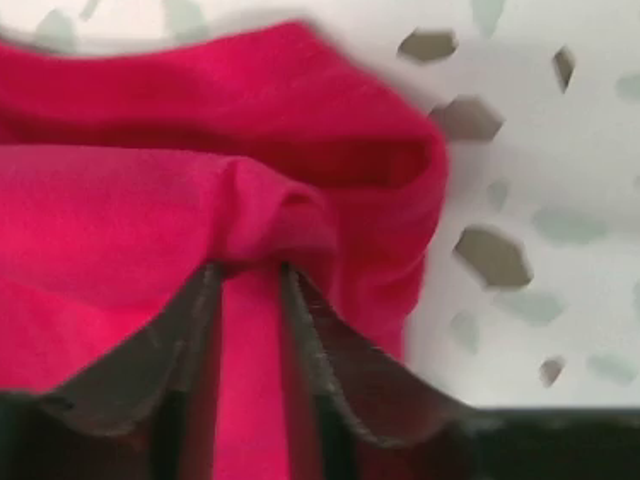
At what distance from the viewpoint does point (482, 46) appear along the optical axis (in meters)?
0.160

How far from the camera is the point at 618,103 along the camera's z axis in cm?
15.5

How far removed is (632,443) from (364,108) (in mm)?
140

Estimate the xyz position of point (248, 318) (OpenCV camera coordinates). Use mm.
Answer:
(-19, 20, 175)

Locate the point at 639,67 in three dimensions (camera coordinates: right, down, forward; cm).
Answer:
(6.9, -3.8, 15.0)

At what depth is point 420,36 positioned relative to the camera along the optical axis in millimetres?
165

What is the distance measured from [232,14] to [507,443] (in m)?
0.166

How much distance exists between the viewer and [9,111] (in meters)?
0.215

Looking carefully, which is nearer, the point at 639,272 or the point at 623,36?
the point at 623,36

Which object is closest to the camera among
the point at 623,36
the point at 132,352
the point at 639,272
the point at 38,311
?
the point at 132,352

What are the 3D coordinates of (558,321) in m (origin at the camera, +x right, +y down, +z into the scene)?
(0.062, 0.021, 0.183)

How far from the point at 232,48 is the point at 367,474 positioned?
147 millimetres

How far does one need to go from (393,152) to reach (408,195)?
1.3 centimetres

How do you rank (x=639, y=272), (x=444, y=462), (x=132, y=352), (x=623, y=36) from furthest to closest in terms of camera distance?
(x=639, y=272) > (x=623, y=36) > (x=132, y=352) > (x=444, y=462)

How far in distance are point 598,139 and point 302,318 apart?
0.299ft

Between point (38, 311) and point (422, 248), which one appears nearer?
point (422, 248)

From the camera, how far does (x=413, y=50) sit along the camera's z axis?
16.7cm

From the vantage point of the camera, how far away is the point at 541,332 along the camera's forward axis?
187 millimetres

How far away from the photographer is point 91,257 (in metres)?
0.161

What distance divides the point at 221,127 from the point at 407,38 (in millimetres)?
56

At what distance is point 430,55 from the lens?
0.543ft

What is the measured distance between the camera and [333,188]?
171 millimetres

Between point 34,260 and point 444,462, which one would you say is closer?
point 444,462
